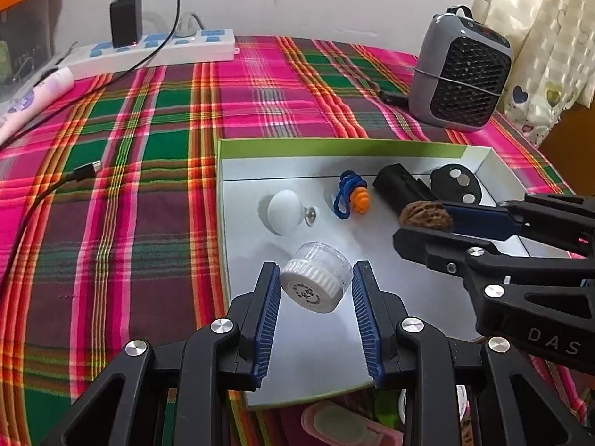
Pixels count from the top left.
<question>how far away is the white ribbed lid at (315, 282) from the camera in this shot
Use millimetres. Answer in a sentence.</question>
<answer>The range from the camera to the white ribbed lid at (315, 282) is 106 millimetres.</answer>
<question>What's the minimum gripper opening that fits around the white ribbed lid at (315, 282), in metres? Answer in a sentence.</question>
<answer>Side to side, the width of the white ribbed lid at (315, 282) is about 0.025 metres.</answer>
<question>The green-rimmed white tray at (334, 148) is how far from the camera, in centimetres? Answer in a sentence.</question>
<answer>The green-rimmed white tray at (334, 148) lies at roughly 19.6 centimetres from the camera.</answer>
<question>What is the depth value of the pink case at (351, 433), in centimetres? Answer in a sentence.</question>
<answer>In this image, the depth of the pink case at (351, 433) is roughly 8.6 centimetres.</answer>
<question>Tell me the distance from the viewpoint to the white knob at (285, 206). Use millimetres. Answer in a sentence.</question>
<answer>The camera is separated from the white knob at (285, 206) by 159 millimetres.</answer>
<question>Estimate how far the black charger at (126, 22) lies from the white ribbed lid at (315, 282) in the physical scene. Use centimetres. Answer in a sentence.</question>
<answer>In the real scene, the white ribbed lid at (315, 282) and the black charger at (126, 22) are separated by 38.3 centimetres, point to point.</answer>
